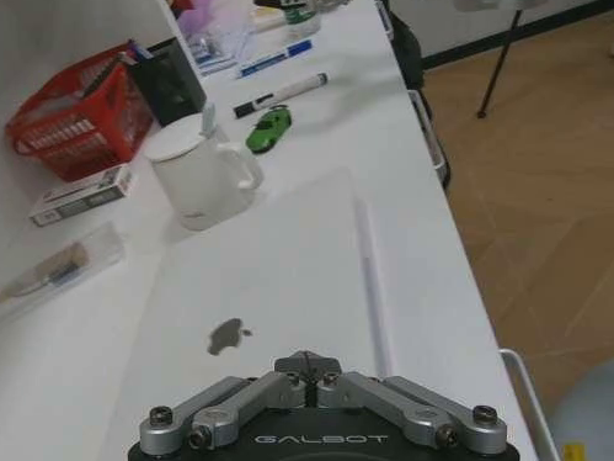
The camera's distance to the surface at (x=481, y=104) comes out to 190 cm.
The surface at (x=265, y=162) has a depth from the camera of 59 cm.
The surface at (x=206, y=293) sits 42 cm from the camera.
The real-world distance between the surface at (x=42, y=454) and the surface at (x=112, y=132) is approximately 47 cm.
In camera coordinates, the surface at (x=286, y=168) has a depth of 56 cm.
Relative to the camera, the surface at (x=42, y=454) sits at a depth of 36 cm.
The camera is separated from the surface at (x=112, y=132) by 70 cm.
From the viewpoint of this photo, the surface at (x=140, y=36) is 84 cm away.
